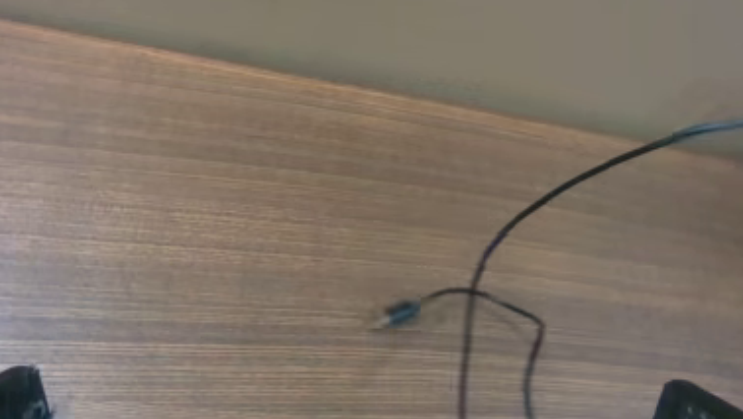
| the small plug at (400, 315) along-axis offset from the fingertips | 29.1 cm |
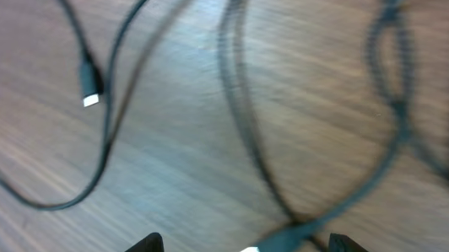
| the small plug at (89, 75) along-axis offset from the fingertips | 12.0 cm |
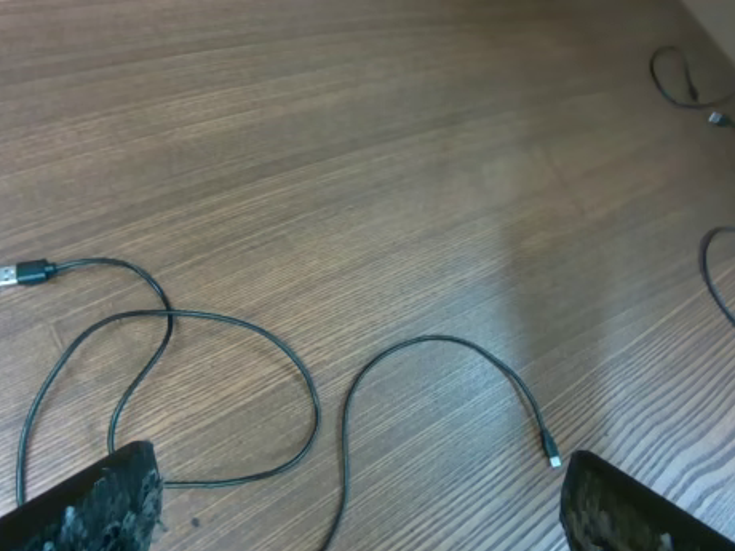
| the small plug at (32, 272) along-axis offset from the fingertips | 22.6 cm |
